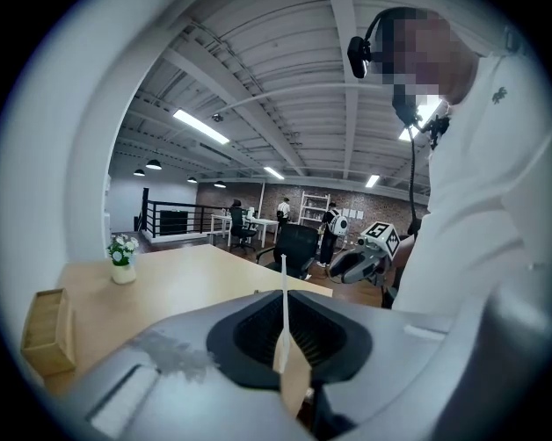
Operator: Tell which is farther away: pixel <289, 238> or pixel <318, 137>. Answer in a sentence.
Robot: The farther one is pixel <318, 137>.
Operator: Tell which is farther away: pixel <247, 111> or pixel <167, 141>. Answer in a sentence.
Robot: The farther one is pixel <167, 141>.
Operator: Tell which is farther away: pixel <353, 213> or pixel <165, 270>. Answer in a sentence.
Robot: The farther one is pixel <353, 213>.
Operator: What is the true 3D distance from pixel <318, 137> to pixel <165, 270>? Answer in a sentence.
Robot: The distance is about 10.7 feet.
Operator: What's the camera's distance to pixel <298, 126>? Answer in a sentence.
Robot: I'd say 7.8 feet.
